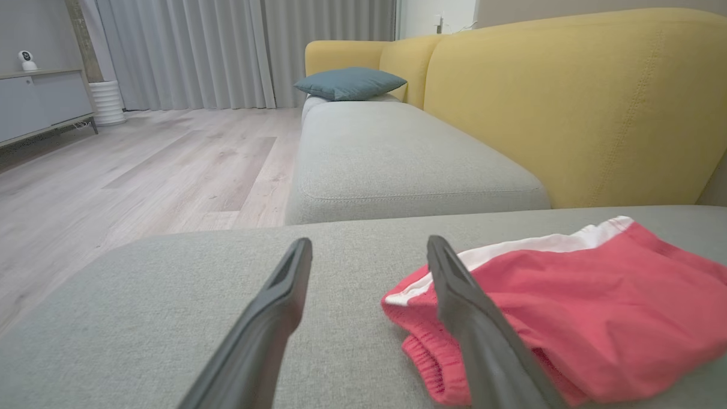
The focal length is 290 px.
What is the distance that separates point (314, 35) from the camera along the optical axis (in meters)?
3.300

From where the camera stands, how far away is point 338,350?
0.685 feet

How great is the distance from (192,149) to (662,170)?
2.295 m

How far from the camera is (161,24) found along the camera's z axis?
9.967 feet

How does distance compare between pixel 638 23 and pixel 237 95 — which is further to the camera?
pixel 237 95

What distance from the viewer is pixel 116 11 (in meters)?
2.919

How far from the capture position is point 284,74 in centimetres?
343.2

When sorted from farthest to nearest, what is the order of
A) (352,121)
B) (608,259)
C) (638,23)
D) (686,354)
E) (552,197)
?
(352,121) → (552,197) → (638,23) → (608,259) → (686,354)

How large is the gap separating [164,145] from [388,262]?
2323 millimetres

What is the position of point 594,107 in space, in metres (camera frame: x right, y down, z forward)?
(0.449, -0.189, 0.561)

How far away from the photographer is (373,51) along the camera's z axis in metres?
2.591

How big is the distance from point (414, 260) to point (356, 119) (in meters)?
0.839

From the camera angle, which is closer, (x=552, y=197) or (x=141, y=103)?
(x=552, y=197)

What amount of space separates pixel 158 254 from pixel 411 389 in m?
0.320

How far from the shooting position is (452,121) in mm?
1194

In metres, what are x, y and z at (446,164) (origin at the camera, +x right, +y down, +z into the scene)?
(0.183, -0.087, 0.649)

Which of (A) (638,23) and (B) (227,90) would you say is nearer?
(A) (638,23)

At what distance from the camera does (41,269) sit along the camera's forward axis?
859 millimetres

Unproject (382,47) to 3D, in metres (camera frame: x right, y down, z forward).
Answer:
(0.162, -1.356, 2.590)

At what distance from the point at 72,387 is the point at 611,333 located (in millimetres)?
374

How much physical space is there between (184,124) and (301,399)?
3092 millimetres

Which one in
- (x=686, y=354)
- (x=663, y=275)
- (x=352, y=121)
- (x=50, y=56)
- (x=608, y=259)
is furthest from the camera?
(x=50, y=56)

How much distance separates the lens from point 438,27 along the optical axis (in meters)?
2.095
